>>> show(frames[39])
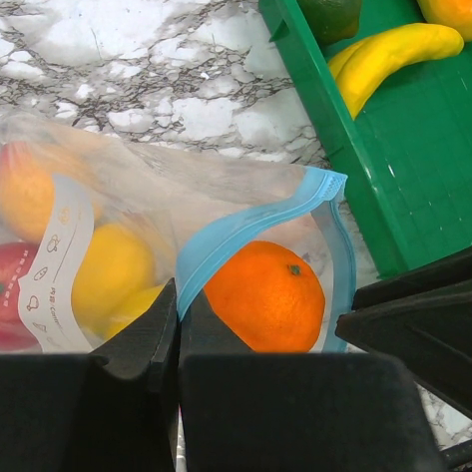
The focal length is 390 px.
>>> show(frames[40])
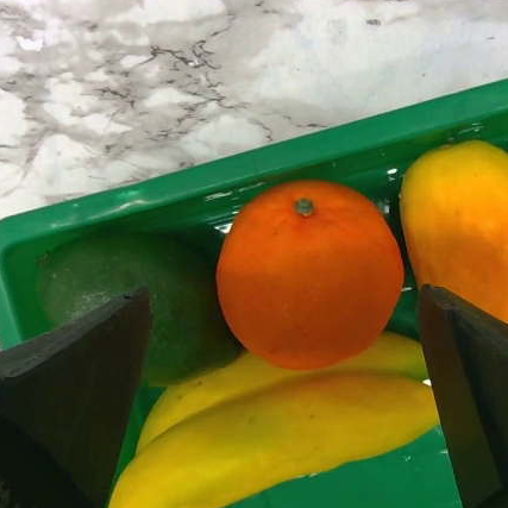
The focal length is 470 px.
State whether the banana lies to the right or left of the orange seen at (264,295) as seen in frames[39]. right
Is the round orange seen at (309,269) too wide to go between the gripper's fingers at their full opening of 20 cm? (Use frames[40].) nope
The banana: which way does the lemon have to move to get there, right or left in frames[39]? right
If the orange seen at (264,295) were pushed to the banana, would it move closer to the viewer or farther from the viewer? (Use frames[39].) farther
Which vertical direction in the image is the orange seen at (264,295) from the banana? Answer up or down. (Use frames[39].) down
